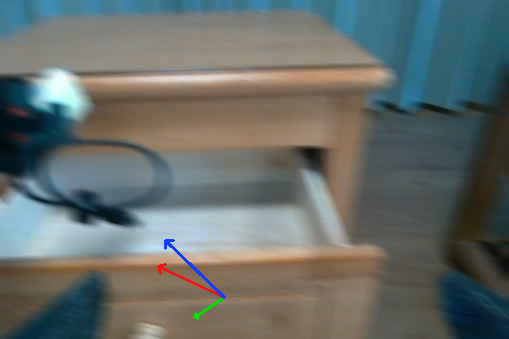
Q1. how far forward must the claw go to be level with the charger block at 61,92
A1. 20.8 cm

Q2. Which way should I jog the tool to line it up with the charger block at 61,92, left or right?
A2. left

